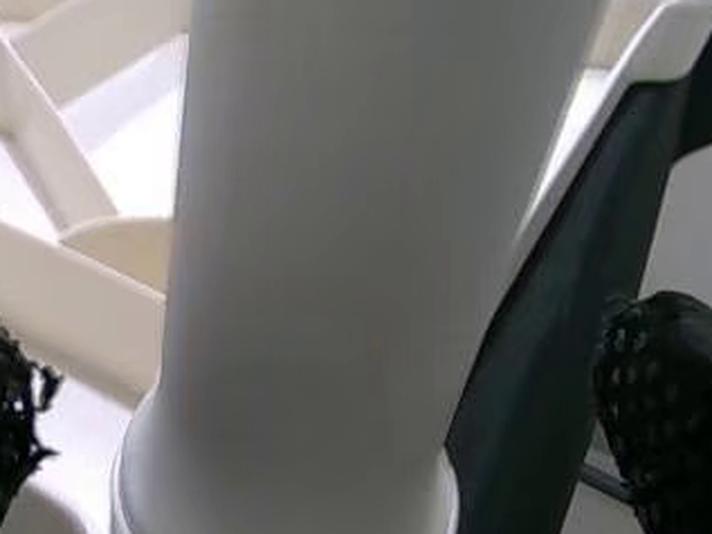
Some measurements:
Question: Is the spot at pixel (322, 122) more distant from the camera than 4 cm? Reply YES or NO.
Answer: YES

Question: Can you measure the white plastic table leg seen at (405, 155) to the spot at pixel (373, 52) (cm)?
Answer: 1.0 cm

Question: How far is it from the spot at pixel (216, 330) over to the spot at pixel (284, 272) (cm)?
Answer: 1.1 cm

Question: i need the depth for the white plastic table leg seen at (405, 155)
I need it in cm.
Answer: 7.6 cm

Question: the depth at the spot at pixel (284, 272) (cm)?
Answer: 8.1 cm

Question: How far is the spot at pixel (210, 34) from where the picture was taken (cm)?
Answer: 7.5 cm

